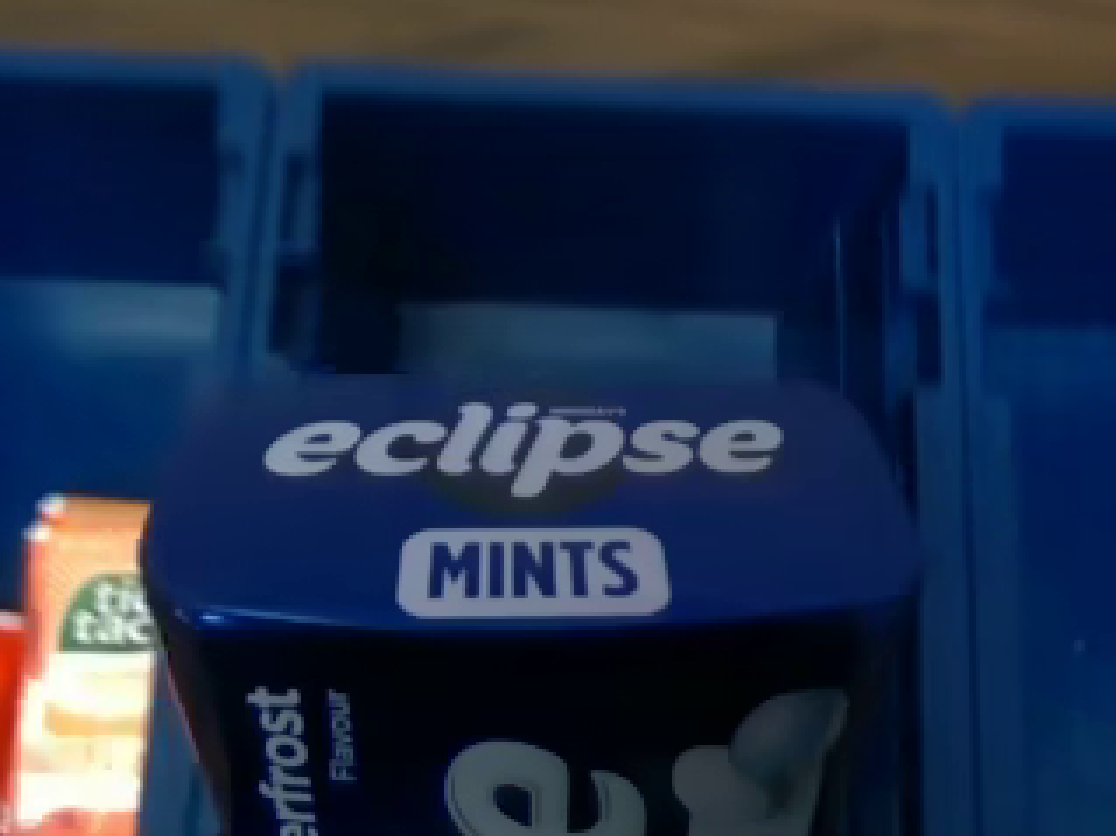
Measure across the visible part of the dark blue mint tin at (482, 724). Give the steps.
Real size ≈ 3.4 cm
Endpoints: (194, 724), (865, 724)
Size in pixels = 865 - 194 = 671 px
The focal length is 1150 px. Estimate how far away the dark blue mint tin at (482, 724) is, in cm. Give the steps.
Depth = focal length · real size / size in pixels = 1150 · 3.4 / 671 = 5.8 cm
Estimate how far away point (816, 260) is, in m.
0.211
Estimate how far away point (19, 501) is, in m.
0.230
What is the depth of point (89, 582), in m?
0.197
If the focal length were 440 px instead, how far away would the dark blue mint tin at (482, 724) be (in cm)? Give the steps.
Depth = focal length · real size / size in pixels = 440 · 3.4 / 671 = 2.2 cm
